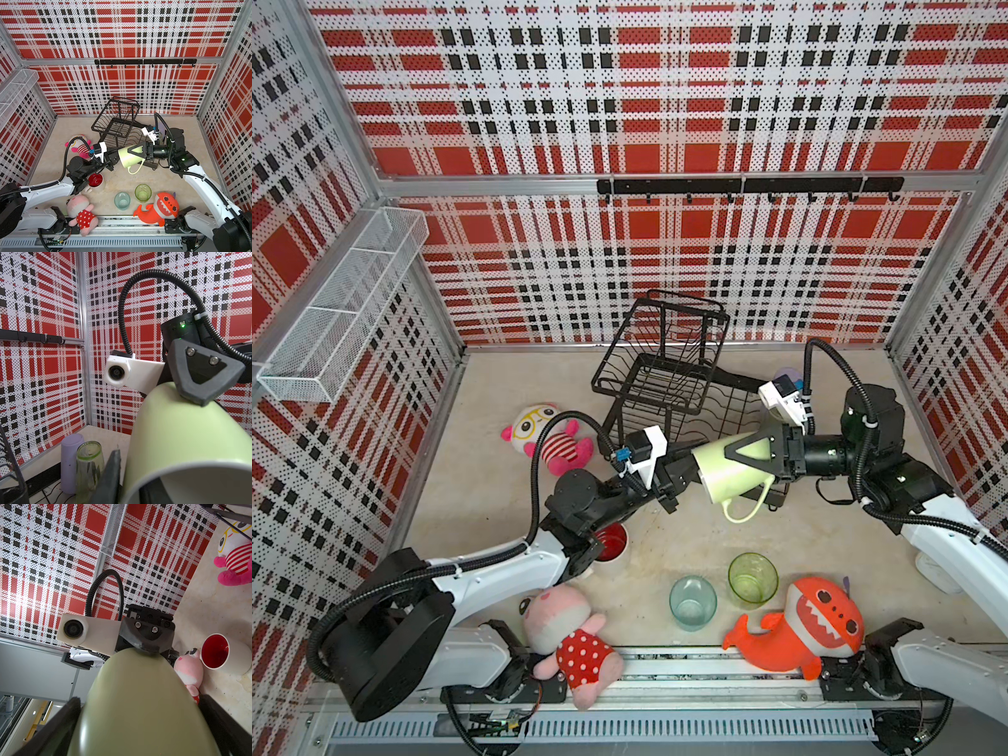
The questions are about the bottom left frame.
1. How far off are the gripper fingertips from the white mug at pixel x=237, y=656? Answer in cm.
30.6 cm
